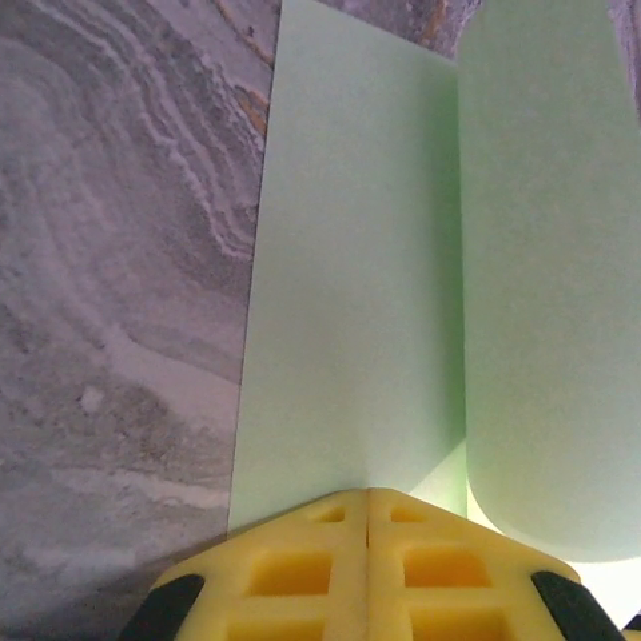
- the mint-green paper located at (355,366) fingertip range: 29 millimetres.
